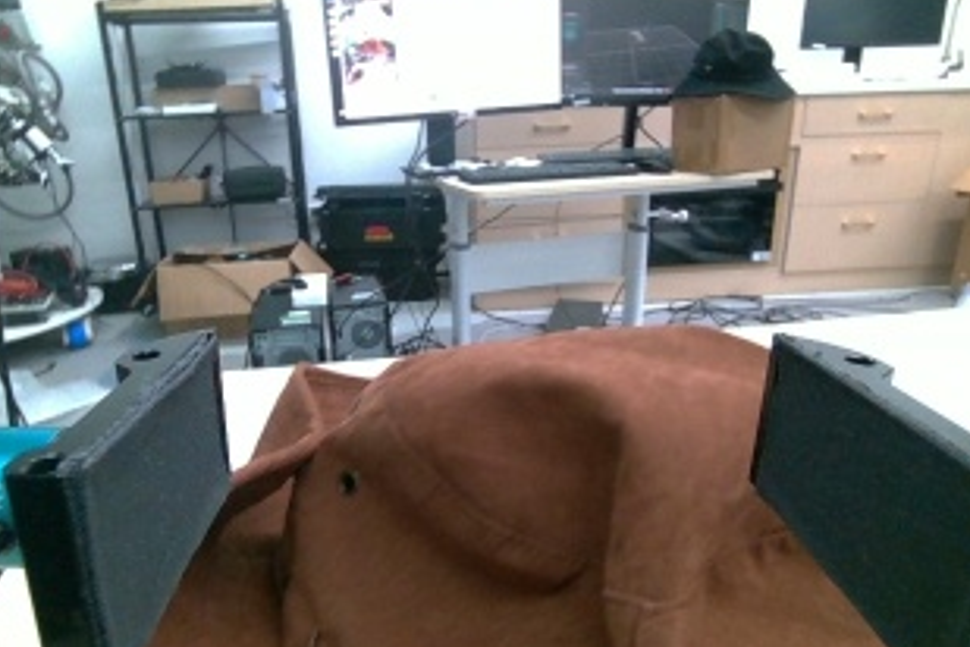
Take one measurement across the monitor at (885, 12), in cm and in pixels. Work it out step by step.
Physical size ≈ 62.7 cm
Edges: (805, 12), (943, 12)
Size in the image = 943 - 805 = 138 px
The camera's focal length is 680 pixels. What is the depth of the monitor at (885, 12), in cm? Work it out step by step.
Depth = focal length * physical size / size in the image = 680 * 62.7 / 138 = 309.0 cm
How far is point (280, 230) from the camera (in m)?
3.24
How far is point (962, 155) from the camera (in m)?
2.87
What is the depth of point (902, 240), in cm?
297.1
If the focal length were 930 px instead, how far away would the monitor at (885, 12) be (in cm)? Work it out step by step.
Depth = focal length * physical size / size in the image = 930 * 62.7 / 138 = 422.5 cm
